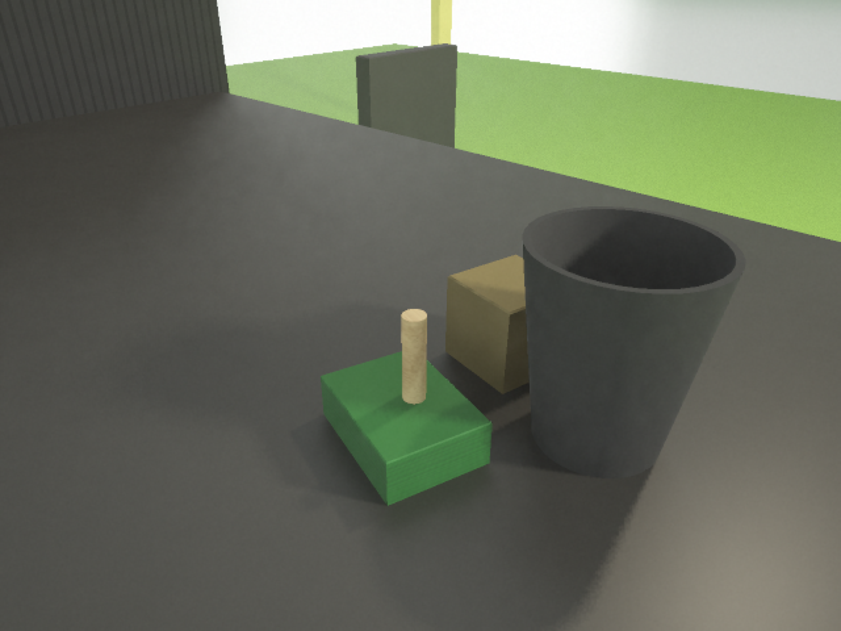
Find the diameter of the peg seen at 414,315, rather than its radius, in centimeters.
1.0cm
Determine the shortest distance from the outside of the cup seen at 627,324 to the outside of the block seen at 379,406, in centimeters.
2.1cm
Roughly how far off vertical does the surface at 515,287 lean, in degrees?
90 deg
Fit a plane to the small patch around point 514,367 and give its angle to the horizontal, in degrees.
90 deg
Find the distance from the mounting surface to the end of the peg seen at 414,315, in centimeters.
3.8cm
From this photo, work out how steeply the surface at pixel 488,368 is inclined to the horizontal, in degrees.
90 deg
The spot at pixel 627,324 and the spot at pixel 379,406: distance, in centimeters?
10.2cm
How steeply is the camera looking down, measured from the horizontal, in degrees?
30 deg
